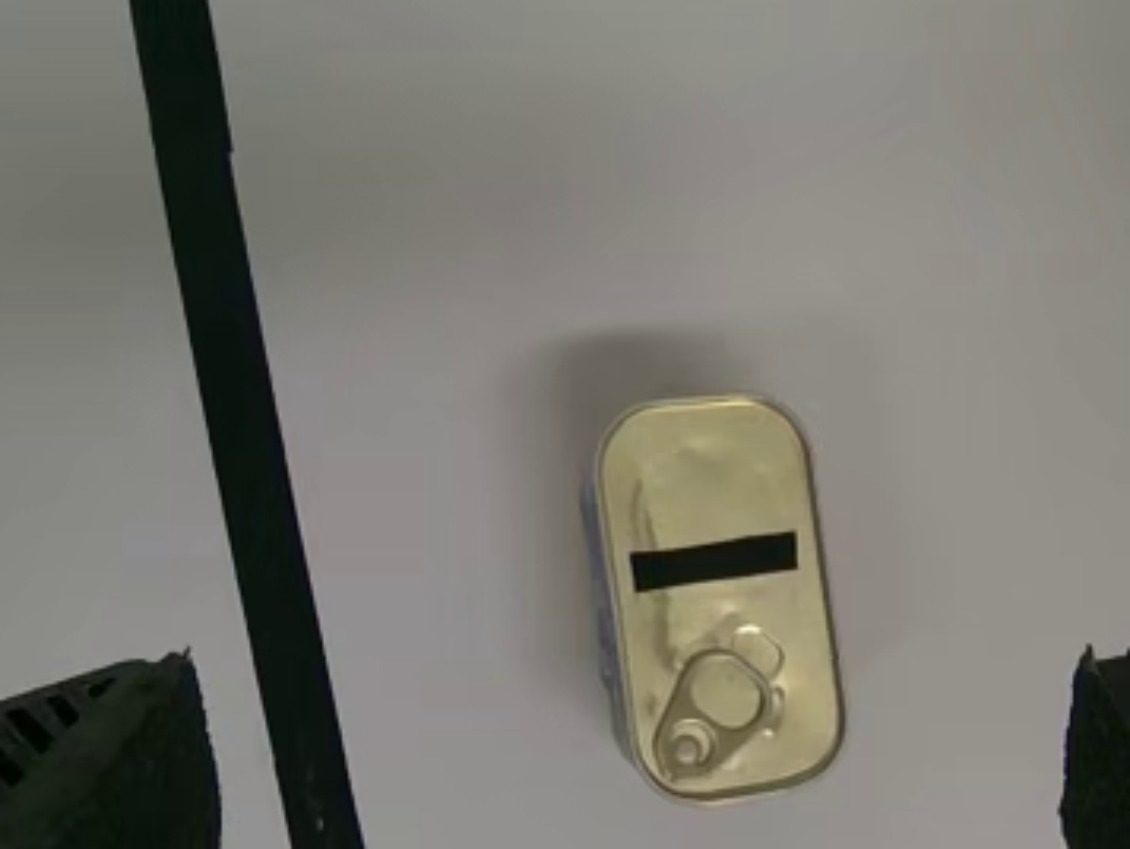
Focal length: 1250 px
<question>What width must the gripper clear to close on the SPAM tin, in inches?</question>
<answer>2.3 inches</answer>
<question>Measure longest side of the SPAM tin. Measure in inches.</question>
<answer>4.0 inches</answer>
